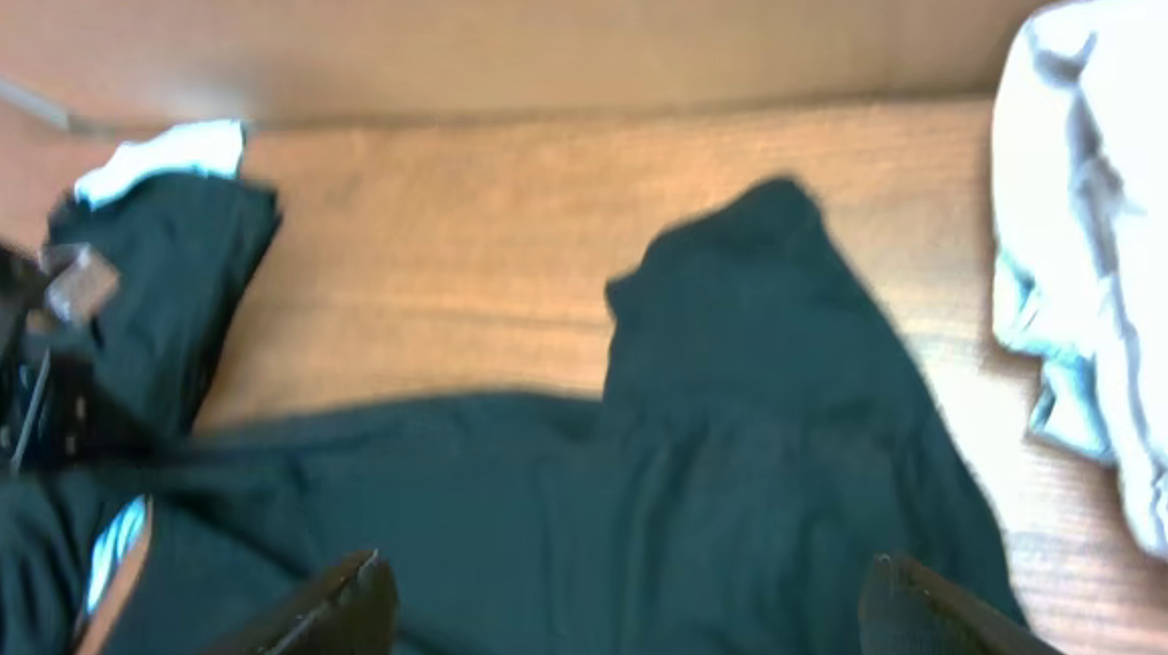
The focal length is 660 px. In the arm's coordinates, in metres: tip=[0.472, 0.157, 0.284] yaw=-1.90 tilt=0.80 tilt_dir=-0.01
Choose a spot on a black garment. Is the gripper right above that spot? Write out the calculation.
Black garment: at (628, 539)
Going straight down, the gripper lands at: (791, 570)
Offset right in the image ≈ -0.093 m
Offset up in the image ≈ 0.017 m
Image right, in the arm's axes = (cos(yaw), sin(yaw)) = (cos(-1.90), sin(-1.90)) = (-0.323, -0.946)
Image up, in the arm's axes = (-sin(yaw), cos(yaw)) = (0.946, -0.323)
Move = offset right × image right + offset up × image up = -0.093 × (-0.323, -0.946) + 0.017 × (0.946, -0.323) = (0.046, 0.082) m
New position = tip + move = (0.472, 0.157) + (0.046, 0.082) = (0.518, 0.239) m
Length of the move = √(0.046² + 0.082²) = 0.094 m
Lined up (within 0.02 m)? 0.094 ≥ 0.02, so no
